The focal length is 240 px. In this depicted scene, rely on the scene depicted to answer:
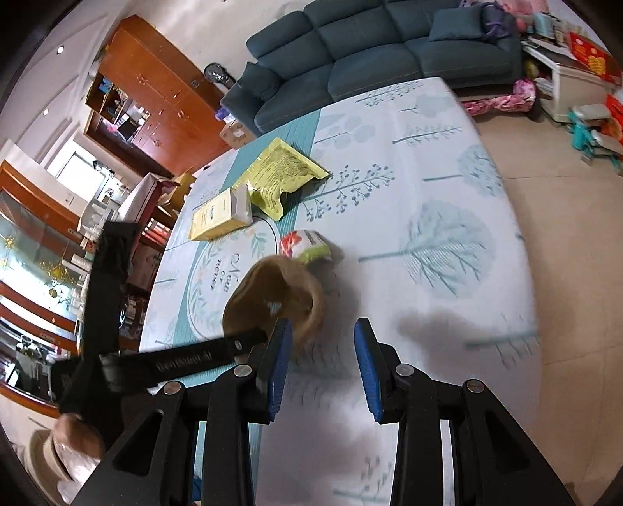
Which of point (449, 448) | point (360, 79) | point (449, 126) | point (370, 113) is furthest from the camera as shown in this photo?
point (360, 79)

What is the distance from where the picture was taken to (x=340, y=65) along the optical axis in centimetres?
118.9

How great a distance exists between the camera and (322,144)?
33.3 centimetres

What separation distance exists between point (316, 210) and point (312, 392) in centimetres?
19.8

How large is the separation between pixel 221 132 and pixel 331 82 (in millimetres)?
1253

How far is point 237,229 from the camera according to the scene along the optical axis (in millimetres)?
346

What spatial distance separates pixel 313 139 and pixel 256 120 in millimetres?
1381

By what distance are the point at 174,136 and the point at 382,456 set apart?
121.15 inches

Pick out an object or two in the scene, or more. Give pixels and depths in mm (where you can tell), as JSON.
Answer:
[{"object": "red-and-green wrapper", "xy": [304, 243], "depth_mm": 231}, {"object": "yellow-green pouch", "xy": [280, 175], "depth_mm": 295}, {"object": "blue sofa", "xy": [370, 51]}, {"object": "yellow box", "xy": [220, 216], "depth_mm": 311}, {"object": "tray", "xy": [273, 300], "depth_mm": 236}]

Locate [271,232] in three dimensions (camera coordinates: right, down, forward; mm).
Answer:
(-66, -46, 303)

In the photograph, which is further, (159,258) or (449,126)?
(159,258)

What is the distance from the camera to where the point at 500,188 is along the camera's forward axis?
174 millimetres

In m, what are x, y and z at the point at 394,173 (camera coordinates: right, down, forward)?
(0.081, -0.106, 0.243)

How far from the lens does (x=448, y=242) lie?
18.5cm

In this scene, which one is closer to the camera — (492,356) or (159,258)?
(492,356)

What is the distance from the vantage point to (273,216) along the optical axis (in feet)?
1.006

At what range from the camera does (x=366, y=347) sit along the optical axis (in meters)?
0.092

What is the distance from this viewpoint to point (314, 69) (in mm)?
1367
